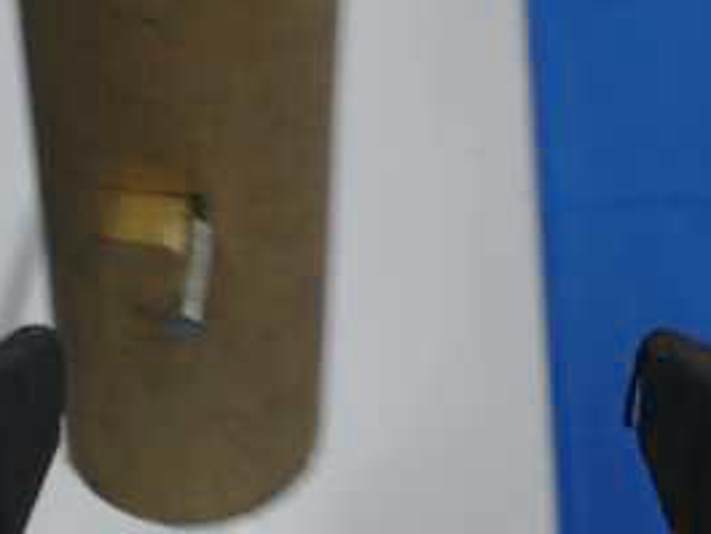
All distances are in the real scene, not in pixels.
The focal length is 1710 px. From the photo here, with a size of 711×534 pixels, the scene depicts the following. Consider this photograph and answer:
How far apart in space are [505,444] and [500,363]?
0.094ft

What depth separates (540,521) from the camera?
42.7 cm

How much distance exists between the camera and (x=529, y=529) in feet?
1.393

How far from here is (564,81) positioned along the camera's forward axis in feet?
1.830

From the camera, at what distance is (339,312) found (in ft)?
1.584

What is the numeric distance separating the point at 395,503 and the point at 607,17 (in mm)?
221

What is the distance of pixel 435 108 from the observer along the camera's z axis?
0.548m

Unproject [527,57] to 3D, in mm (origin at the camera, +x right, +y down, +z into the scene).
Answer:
(57, -69, 567)

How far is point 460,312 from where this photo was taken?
0.481 meters

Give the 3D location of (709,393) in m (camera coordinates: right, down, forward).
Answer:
(0.029, 0.010, 0.141)

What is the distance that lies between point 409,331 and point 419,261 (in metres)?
0.029

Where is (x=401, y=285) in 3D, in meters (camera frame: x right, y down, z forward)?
(0.013, 0.005, 0.490)

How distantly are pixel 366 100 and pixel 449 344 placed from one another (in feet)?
0.369

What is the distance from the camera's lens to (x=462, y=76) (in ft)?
1.836

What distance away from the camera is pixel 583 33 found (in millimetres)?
576

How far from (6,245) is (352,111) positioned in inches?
4.68

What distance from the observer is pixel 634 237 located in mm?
503
